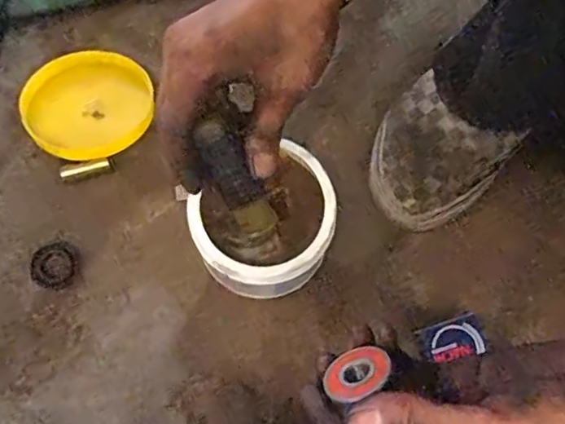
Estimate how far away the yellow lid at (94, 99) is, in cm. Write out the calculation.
Endpoints: (18, 105), (154, 105)
Real span ≈ 11.7 cm
Apparent span = 154 - 18 = 136 px
Focal length ≈ 580 px
Distance = focal length · real span / apparent span = 580 · 11.7 / 136 = 49.9 cm
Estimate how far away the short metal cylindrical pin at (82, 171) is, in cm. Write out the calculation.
Endpoints: (58, 173), (113, 165)
Real span ≈ 4.6 cm
Apparent span = √((113 - 58)² + (173 - 165)²) = 56 px
Distance = focal length · real span / apparent span = 580 · 4.6 / 56 = 47.6 cm
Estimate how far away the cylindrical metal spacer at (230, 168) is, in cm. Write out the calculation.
Endpoints: (206, 118), (261, 233)
Real span ≈ 8.1 cm
Apparent span = √((261 - 206)² + (233 - 118)²) = 127 px
Distance = focal length · real span / apparent span = 580 · 8.1 / 127 = 37.0 cm
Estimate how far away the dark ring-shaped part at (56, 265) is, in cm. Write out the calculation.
Endpoints: (53, 242), (53, 289)
Real span ≈ 3.7 cm
Apparent span = 289 - 242 = 47 px
Distance = focal length · real span / apparent span = 580 · 3.7 / 47 = 45.7 cm
